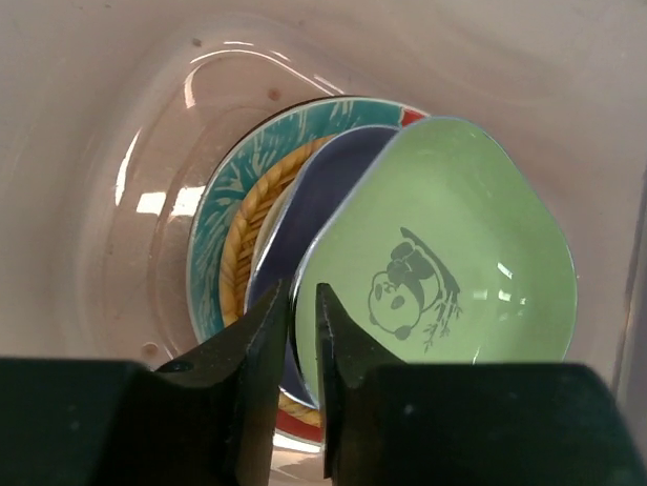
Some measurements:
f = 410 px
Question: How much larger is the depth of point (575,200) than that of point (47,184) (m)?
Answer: 0.103 m

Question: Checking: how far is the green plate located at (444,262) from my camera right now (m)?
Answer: 0.202 m

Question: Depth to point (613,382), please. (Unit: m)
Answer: 0.354 m

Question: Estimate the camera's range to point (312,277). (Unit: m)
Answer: 0.174 m

